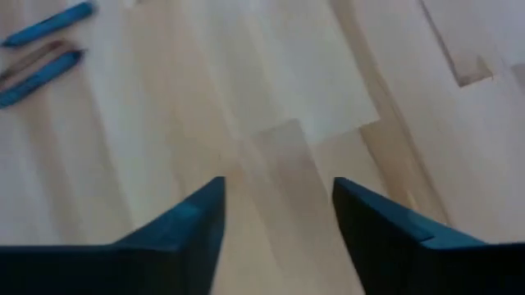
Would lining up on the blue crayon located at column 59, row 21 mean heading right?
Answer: No.
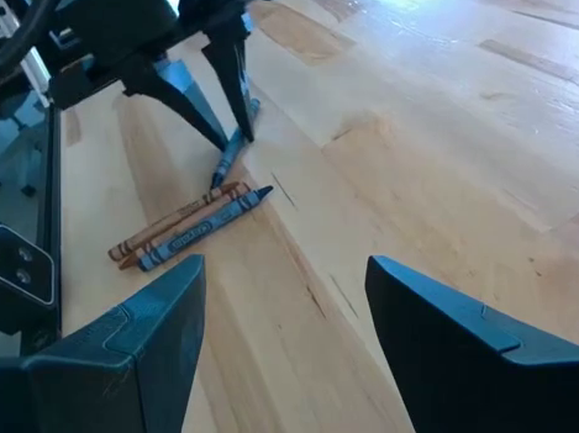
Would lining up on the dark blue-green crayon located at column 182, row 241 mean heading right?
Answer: No.
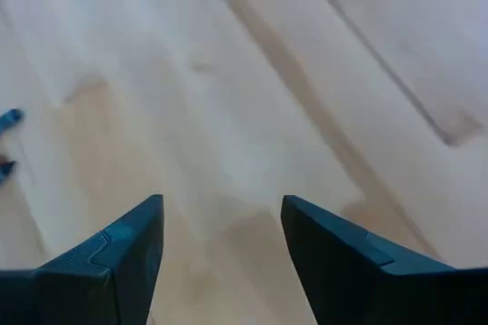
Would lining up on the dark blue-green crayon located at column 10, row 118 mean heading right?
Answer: No.
